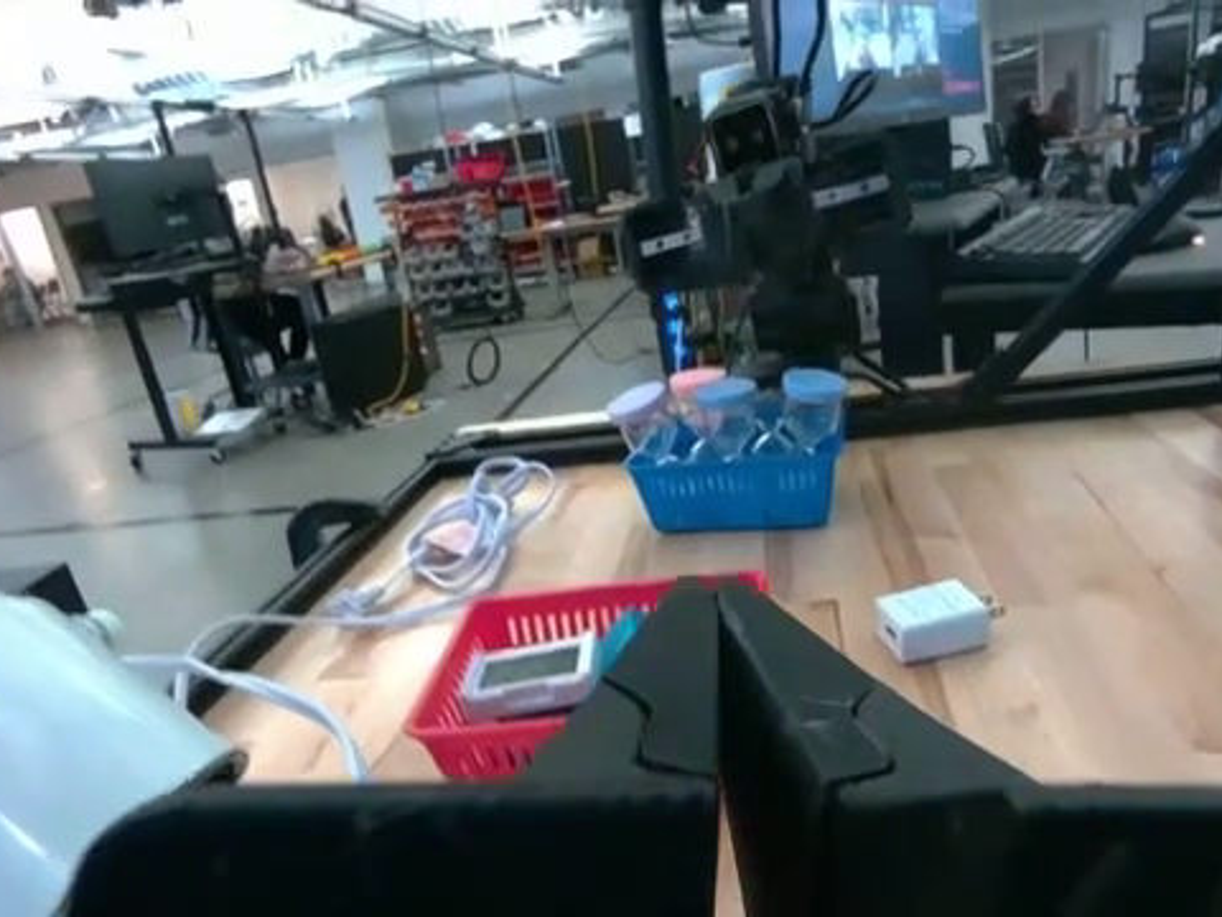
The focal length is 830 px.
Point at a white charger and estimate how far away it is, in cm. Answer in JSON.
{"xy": [933, 620], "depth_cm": 41.3}
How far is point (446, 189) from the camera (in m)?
4.933
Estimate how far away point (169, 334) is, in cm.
488.3
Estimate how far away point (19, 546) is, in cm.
329.7
